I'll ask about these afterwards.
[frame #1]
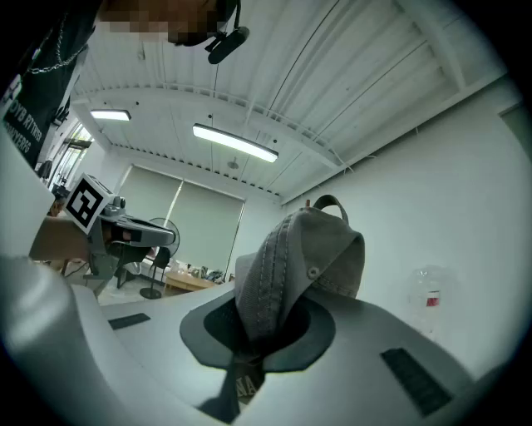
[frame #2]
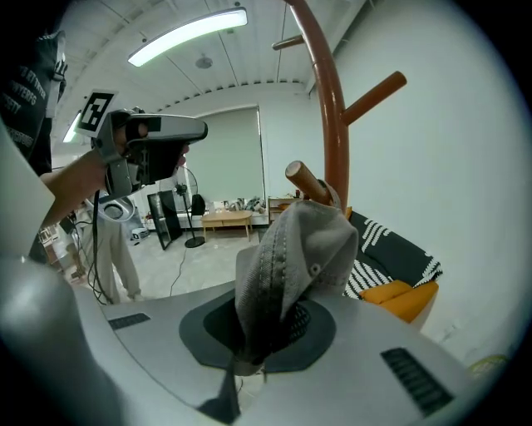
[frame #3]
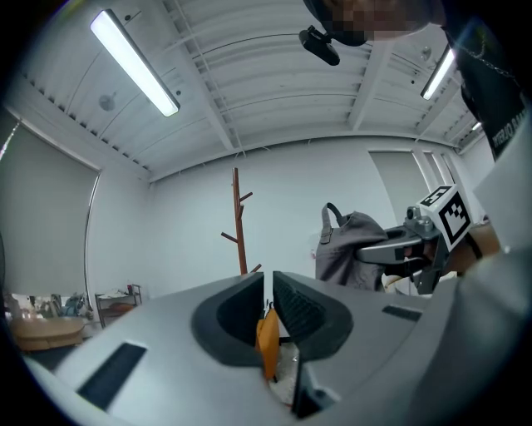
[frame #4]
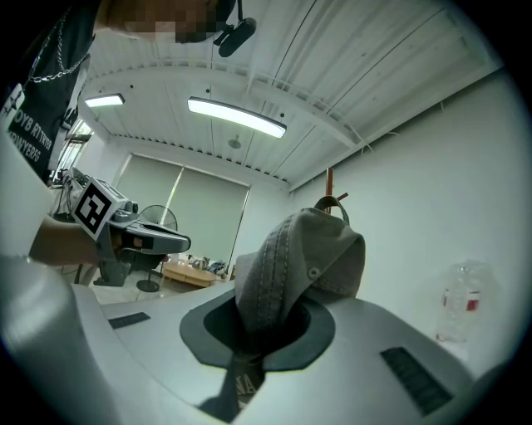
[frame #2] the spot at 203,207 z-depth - 2.57 meters
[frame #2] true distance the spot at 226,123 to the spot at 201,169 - 1.09 meters
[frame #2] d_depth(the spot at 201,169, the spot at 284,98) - 0.54 meters
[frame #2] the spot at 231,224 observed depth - 2.08 meters
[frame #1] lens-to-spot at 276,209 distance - 3.46 meters
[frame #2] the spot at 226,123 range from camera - 2.18 meters
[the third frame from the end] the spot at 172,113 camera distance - 1.90 meters
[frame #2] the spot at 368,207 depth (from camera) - 1.11 meters
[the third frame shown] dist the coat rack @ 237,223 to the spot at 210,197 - 1.43 meters
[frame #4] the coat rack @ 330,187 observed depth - 0.58 meters
